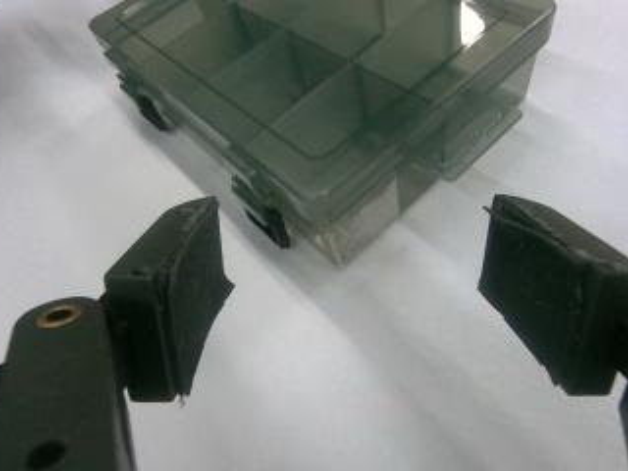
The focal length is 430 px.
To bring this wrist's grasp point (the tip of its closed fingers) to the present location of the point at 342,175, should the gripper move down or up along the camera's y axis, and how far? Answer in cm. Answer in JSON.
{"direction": "up", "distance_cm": 2.6}

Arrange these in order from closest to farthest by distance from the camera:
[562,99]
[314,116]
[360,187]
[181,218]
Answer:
[181,218] → [360,187] → [314,116] → [562,99]

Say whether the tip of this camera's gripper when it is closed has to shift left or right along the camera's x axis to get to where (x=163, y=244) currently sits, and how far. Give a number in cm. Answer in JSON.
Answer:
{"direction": "left", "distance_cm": 3.9}

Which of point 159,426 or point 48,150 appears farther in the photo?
point 48,150

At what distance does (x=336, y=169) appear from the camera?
145 mm

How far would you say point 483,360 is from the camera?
0.14m

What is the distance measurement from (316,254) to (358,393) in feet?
0.20

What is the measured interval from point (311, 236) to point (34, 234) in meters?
0.16

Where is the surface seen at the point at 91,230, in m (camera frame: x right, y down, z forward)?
(-0.116, -0.003, 0.224)

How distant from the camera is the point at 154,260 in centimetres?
7.5

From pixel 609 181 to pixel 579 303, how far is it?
12.8 centimetres

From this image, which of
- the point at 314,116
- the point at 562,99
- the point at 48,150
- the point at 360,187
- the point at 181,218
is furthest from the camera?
the point at 48,150

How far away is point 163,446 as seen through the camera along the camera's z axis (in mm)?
156

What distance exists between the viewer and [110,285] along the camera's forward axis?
7.0cm

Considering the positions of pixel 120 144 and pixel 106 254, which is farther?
pixel 120 144

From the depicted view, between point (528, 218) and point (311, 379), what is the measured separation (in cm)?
10.0

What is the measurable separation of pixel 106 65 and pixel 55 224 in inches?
5.56

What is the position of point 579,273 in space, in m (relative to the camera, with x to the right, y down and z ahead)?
(0.046, 0.007, 0.072)

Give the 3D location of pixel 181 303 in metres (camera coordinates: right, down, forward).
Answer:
(-0.024, 0.012, 0.079)

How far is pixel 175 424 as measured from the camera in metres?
0.16

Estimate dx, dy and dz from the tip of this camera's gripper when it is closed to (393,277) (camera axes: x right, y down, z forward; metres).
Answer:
(0.021, 0.011, 0.059)

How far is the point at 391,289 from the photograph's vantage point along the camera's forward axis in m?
0.17

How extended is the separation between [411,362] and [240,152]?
0.326ft

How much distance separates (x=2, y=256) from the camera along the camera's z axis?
23.0 centimetres

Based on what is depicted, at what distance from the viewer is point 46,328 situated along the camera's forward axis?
0.216ft

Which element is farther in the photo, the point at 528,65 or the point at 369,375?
the point at 528,65

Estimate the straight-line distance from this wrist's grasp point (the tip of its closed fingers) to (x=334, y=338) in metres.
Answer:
0.06
